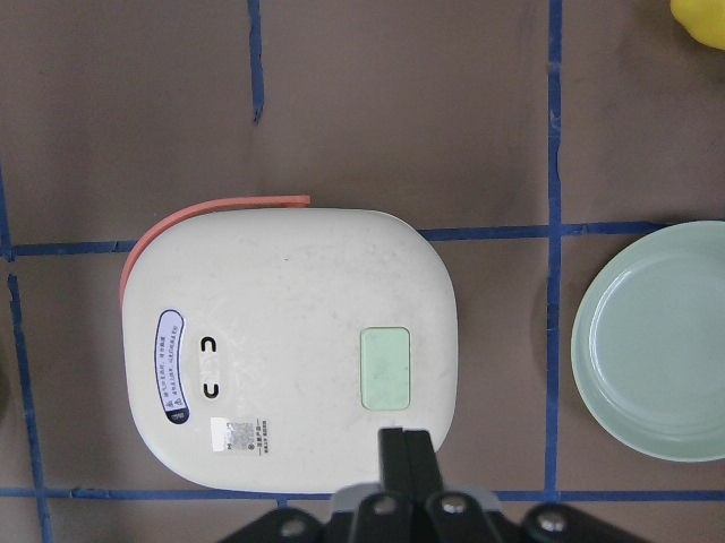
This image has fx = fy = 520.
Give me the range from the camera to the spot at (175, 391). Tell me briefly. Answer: Roughly 11.0 inches from the viewpoint.
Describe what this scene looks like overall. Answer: A brown surface is marked into a grid with strips of blue tape. A white rounded appliance or lid with a light green panel sits on it, with a pale green plate to the right and part of a yellow object in the top right corner. A black gripper reaches in from the bottom edge.
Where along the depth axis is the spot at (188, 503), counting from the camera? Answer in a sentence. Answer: I'd estimate 19.5 inches.
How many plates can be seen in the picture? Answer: There is one plate.
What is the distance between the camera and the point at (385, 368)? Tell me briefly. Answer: About 10.6 inches.
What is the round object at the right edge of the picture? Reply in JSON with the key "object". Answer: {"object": "pale green plate"}
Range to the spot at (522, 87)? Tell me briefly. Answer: Roughly 16.5 inches.
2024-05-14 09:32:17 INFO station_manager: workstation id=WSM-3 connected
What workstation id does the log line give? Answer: WSM-3
